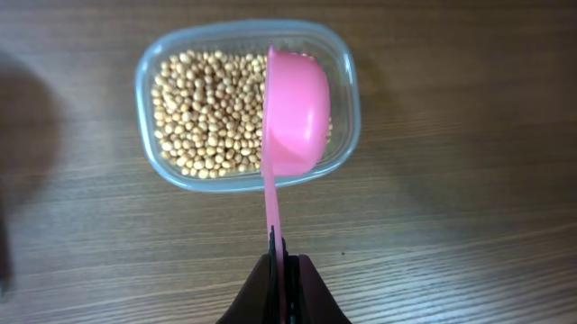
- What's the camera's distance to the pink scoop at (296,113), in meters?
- Approximately 0.14 m
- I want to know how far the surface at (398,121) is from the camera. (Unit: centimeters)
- Approximately 30 cm
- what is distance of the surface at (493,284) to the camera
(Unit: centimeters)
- Approximately 33 cm
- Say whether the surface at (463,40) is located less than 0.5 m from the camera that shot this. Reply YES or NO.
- YES
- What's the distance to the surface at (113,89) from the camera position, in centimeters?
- Approximately 27 cm
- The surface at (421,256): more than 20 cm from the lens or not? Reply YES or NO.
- YES
